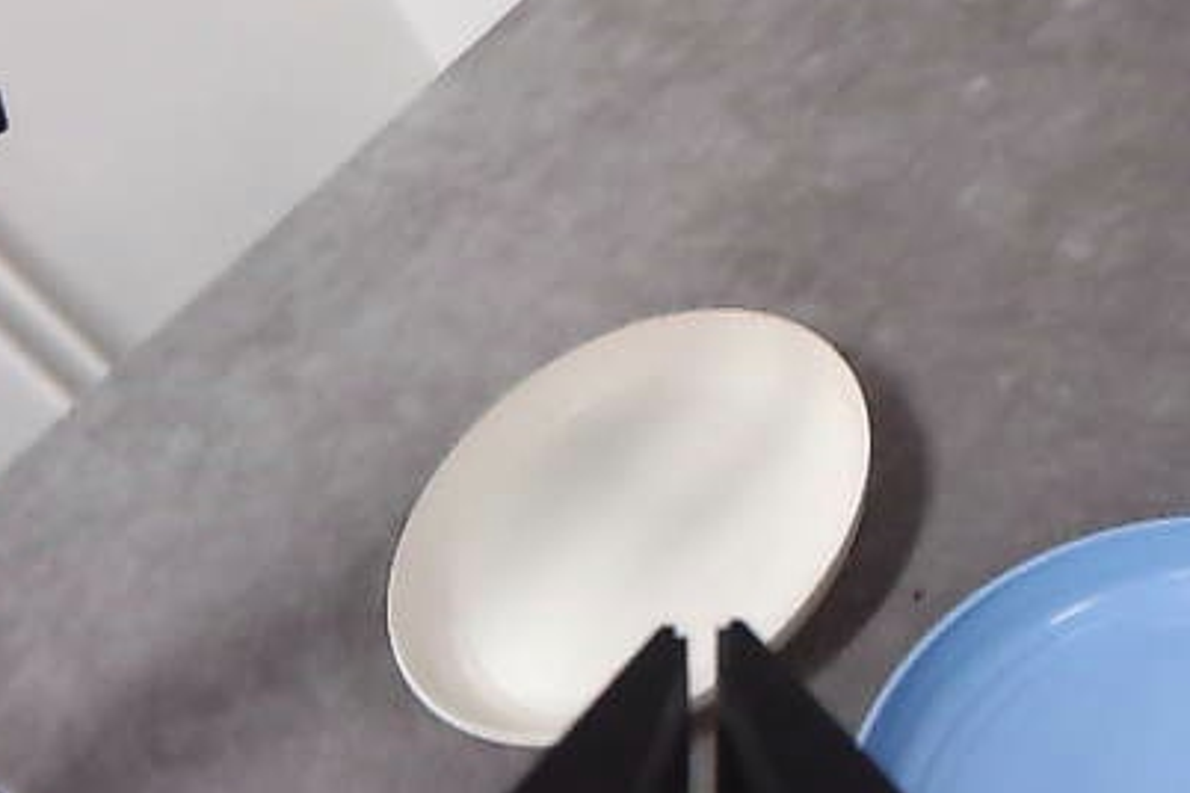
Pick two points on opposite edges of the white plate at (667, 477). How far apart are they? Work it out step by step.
Actual span ~ 19.5 cm
Edge pixels: (411, 687), (844, 367)
Span in pixels = sqrt((844 - 411)**2 + (687 - 367)**2) = 538 px
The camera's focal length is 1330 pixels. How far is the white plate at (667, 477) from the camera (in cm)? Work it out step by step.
Depth = focal length * actual span / span in pixels = 1330 * 19.5 / 538 = 48.2 cm
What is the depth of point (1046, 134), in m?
0.59
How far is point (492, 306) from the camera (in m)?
0.68
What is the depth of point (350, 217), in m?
0.81
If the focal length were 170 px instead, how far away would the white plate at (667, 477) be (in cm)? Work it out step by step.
Depth = focal length * actual span / span in pixels = 170 * 19.5 / 538 = 6.2 cm
